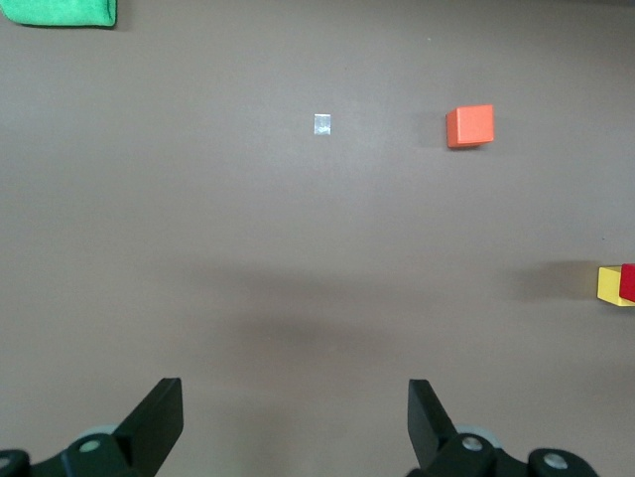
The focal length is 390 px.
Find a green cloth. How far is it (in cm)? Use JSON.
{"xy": [47, 17], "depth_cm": 55.1}
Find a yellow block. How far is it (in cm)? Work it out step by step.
Location: (609, 275)
Endpoints: (616, 266), (616, 304)
Span in pixels = 304 − 266 = 38 px
Physical span ≈ 5.5 cm
Distance = focal length × physical span ÷ span in pixels = 390 × 5.5 ÷ 38 = 56.4 cm
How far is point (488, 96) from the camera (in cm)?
56.1
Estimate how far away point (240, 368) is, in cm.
62.8
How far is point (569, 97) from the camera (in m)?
0.56
